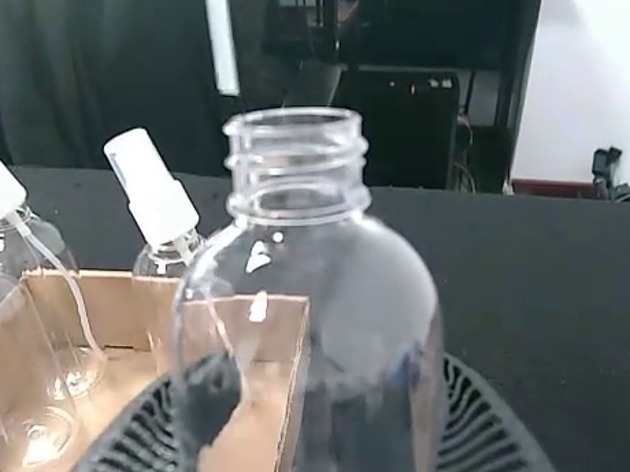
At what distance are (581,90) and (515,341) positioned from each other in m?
1.296

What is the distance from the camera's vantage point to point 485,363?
1.028ft

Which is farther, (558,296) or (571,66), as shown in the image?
(571,66)

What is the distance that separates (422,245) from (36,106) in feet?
1.470

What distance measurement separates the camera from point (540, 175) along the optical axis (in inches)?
64.27

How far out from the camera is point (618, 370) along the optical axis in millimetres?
304

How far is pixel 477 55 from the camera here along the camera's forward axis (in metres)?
1.643

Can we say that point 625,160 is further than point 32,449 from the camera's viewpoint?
Yes

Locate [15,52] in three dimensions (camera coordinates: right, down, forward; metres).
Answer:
(-0.284, -0.174, 0.612)

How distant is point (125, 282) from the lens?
335 mm

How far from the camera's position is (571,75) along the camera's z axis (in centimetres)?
145.3

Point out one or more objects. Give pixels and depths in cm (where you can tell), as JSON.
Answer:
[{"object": "cardboard box", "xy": [91, 381], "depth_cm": 32.4}, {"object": "clear bottle", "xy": [308, 339]}]

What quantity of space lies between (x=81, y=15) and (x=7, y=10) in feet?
0.209

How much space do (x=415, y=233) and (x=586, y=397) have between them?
15.4 cm

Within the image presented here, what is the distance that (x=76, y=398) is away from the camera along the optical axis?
315mm

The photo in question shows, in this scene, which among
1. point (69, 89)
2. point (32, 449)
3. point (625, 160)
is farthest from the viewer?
point (625, 160)

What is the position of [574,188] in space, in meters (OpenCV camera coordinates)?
(0.647, -0.120, 1.530)

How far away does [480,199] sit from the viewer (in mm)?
433
